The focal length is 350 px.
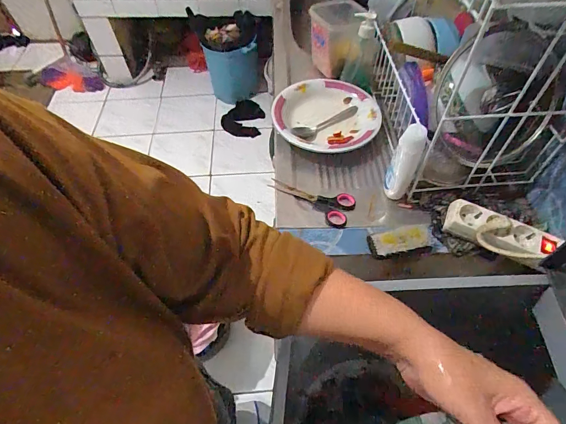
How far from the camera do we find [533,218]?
0.58 meters

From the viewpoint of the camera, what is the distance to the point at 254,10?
177.2cm

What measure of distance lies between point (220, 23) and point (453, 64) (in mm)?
1443

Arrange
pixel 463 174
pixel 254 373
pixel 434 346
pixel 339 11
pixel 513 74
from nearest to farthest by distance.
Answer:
pixel 434 346, pixel 513 74, pixel 463 174, pixel 339 11, pixel 254 373

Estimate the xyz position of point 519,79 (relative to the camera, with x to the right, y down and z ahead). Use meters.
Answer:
(0.345, -0.194, 0.493)

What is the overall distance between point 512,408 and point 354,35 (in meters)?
0.71

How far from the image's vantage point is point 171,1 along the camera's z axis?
171.3cm

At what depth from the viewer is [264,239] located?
0.31m

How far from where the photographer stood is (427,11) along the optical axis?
2.327 ft

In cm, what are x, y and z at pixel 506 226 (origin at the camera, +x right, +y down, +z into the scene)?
(33.2, 2.1, 50.3)

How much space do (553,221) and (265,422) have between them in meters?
0.92

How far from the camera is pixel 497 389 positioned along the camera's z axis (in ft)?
0.79

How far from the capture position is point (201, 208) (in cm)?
28.4

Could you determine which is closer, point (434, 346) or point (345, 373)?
point (434, 346)

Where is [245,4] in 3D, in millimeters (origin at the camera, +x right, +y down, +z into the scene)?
(-187, -1056, 1803)

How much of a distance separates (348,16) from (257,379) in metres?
1.08

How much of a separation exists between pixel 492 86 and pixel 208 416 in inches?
22.62

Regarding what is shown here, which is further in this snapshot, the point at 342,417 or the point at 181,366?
the point at 342,417

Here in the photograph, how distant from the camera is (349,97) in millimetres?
725

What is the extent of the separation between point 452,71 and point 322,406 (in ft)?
1.77

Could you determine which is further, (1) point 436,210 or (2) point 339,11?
(2) point 339,11

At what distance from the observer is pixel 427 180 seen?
57.6 centimetres

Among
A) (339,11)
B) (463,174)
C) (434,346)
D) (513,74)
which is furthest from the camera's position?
(339,11)
